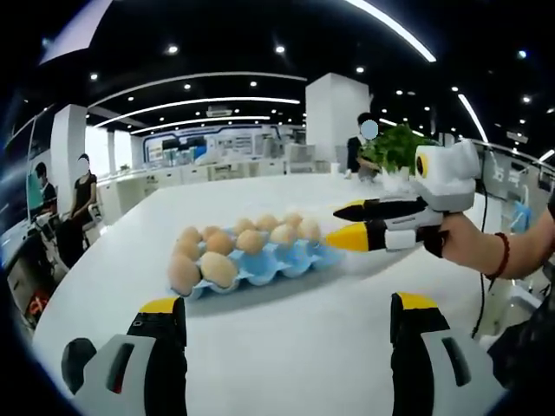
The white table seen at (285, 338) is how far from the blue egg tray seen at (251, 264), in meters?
Approx. 0.11 m.
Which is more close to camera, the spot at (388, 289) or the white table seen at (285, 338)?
The white table seen at (285, 338).
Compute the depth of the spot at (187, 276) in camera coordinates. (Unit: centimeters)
Approx. 18 cm.
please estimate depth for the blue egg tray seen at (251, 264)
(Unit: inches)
Approx. 9 in.
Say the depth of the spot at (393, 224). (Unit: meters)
Approx. 0.16 m.
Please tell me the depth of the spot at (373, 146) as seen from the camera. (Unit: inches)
Approx. 33 in.
